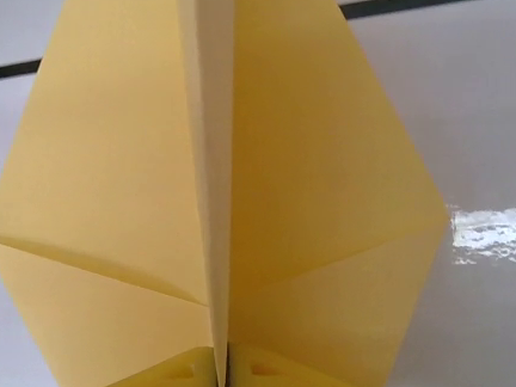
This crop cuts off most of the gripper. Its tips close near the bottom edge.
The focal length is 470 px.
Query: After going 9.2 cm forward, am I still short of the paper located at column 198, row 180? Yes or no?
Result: no
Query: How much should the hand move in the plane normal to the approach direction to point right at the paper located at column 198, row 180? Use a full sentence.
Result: Depth aside, aligning with the paper located at column 198, row 180 needs a move of 0.6 cm to the left and 2.4 cm up.
